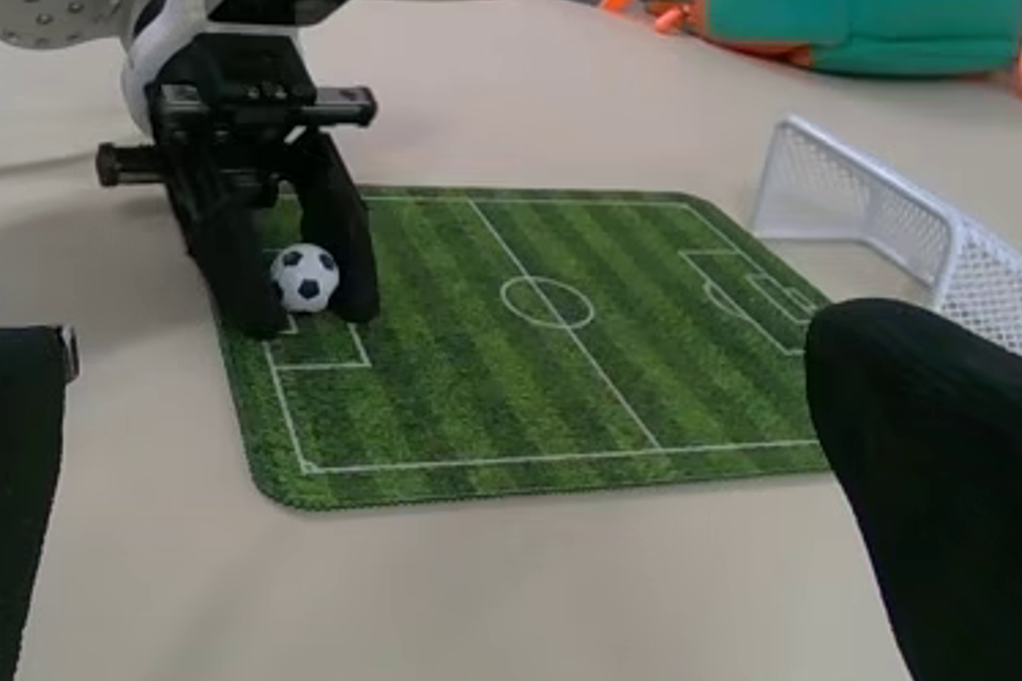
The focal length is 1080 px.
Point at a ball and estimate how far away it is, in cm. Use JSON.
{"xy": [301, 274], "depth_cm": 34.4}
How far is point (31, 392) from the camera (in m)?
0.092
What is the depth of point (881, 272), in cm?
46.0
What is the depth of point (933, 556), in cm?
8.0
